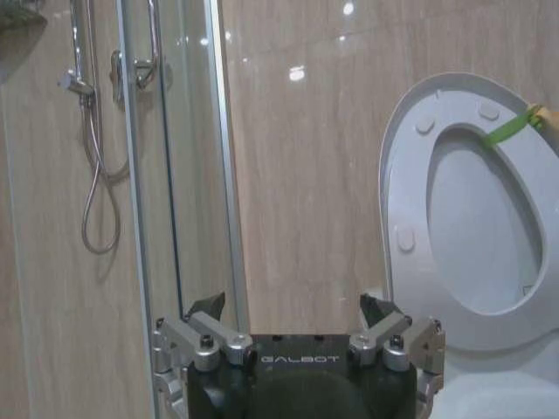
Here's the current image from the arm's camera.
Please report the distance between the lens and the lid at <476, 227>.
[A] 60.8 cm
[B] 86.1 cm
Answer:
A
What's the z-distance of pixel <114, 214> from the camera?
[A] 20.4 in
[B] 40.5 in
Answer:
B
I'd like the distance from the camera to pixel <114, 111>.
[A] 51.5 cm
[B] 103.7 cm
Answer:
B
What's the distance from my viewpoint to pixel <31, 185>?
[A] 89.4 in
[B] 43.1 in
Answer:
B
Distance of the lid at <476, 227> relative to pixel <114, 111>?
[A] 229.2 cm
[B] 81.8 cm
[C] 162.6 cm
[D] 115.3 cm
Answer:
D
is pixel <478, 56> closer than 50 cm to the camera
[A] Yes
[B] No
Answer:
B
